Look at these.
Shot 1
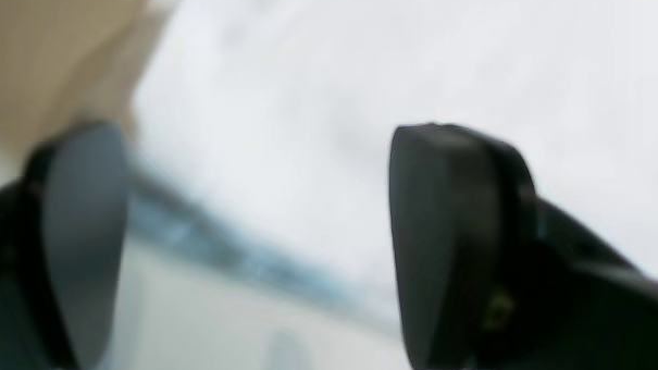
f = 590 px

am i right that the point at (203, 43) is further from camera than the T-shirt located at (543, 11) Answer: No
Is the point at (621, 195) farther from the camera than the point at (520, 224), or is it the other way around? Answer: The point at (621, 195)
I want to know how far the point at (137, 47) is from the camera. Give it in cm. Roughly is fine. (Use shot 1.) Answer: 20 cm
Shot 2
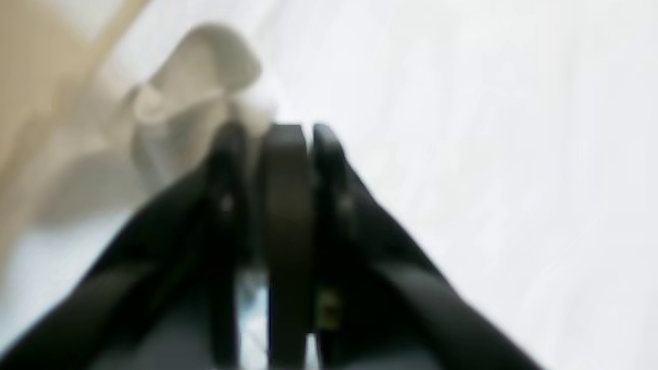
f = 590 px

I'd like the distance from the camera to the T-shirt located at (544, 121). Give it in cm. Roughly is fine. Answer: 21 cm
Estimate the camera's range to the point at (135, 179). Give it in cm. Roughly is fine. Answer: 16 cm
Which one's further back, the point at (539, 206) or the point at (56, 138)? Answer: The point at (539, 206)
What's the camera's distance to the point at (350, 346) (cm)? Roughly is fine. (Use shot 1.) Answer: 20 cm
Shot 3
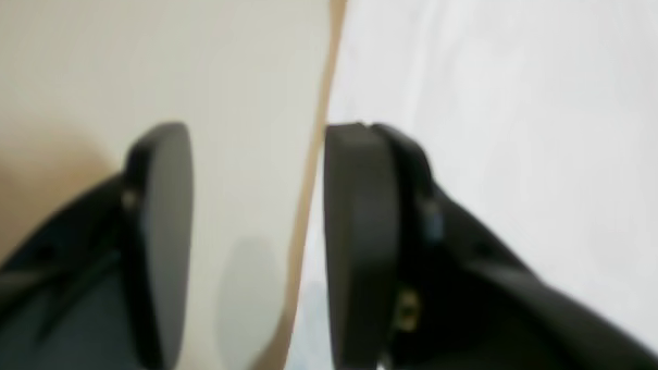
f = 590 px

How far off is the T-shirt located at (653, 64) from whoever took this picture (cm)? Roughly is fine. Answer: 18 cm
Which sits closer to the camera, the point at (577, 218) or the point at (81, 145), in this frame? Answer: The point at (577, 218)
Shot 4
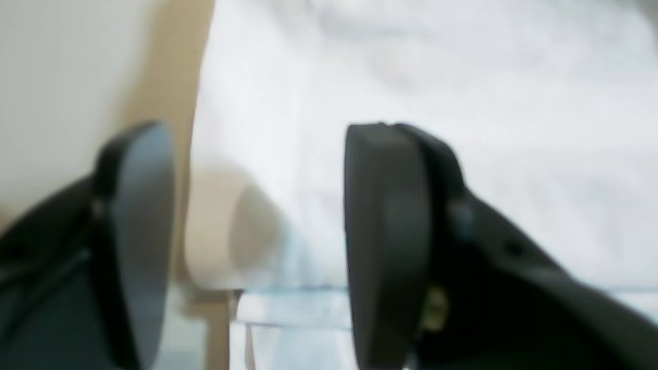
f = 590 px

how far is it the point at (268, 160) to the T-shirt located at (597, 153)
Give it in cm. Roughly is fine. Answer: 9 cm
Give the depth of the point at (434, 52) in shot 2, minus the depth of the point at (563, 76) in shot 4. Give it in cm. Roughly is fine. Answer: 3 cm
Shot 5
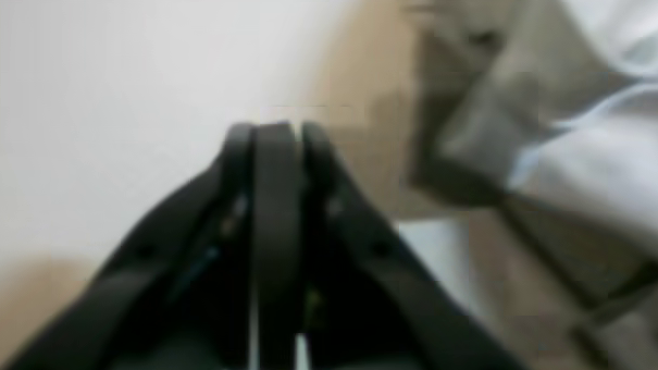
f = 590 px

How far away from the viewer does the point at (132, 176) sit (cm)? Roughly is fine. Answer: 16 cm
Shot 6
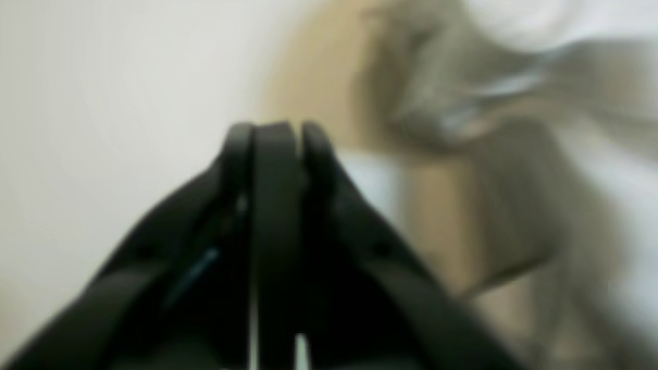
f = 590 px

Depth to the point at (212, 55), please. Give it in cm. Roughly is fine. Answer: 19 cm
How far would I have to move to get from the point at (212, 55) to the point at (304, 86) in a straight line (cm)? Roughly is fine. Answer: 3 cm
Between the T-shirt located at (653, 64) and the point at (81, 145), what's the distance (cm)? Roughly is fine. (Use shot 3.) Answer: 19 cm
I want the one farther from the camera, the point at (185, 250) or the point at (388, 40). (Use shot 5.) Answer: The point at (388, 40)
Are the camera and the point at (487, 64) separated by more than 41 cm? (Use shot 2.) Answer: No
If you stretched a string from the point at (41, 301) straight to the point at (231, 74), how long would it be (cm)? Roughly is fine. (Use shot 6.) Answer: 9 cm
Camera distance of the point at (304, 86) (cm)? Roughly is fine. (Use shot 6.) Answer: 20 cm
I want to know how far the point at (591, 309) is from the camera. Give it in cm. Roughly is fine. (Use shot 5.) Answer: 20 cm
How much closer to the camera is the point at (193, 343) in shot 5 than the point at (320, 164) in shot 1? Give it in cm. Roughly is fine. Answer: 13 cm
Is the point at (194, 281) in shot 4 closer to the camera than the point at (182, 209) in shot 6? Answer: No
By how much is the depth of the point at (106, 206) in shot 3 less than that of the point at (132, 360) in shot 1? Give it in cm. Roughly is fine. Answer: 9 cm
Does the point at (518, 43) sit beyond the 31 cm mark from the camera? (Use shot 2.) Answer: No
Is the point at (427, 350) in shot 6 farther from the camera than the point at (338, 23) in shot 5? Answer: No
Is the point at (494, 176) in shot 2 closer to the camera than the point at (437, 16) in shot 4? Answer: No
